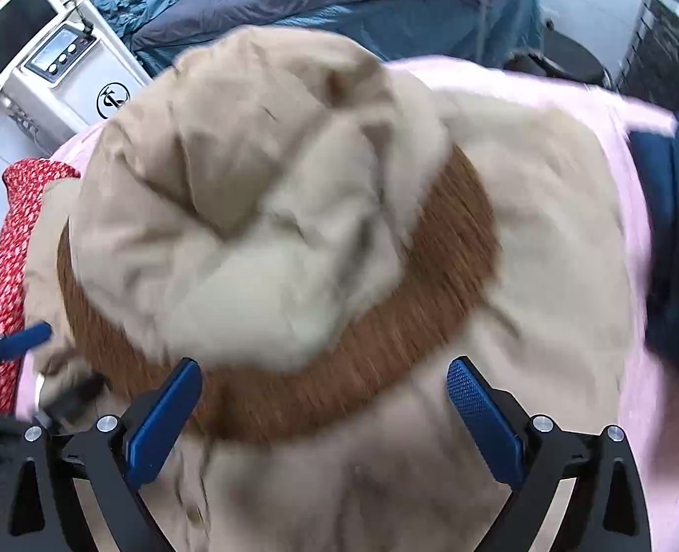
Q1. What is the depth value of the point at x=96, y=111?
A1. 25.3 in

Q2. What's the z-distance of the point at x=375, y=46 from the camera?
A2. 24.6 in

Q3. What's the depth of the point at x=385, y=34 in this frame?
A3. 22.6 in

Q4. Depth reading at the point at x=197, y=42?
A4. 31.2 in

Q5. Compute the depth of the point at x=391, y=57 in camera coordinates.
A5. 25.3 in

Q6. Give me the range from the camera to the point at x=325, y=16.
A6. 22.5 in

Q7. Could you estimate how far the point at x=499, y=57 is from the camera?
A7. 22.1 in

